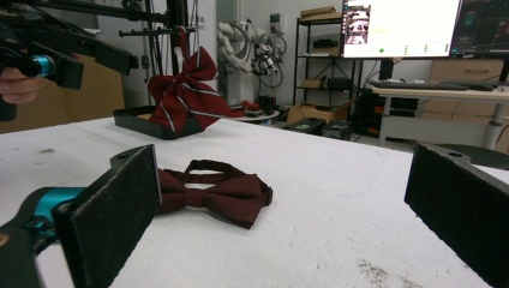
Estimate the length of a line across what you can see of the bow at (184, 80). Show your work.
Actual size: about 12.5 cm
Opposite edges: (150, 92), (216, 70)
Size in the image = sqrt((216 - 150)^2 + (92 - 70)^2) = 70 px
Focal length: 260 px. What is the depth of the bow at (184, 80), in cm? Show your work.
Distance = focal length * actual size / size in the image = 260 * 12.5 / 70 = 46.4 cm
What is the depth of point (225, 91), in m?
3.27
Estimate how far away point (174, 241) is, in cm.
20.6
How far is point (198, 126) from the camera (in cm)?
50.0
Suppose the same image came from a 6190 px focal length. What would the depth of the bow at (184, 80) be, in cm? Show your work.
Distance = focal length * actual size / size in the image = 6190 * 12.5 / 70 = 1105.4 cm
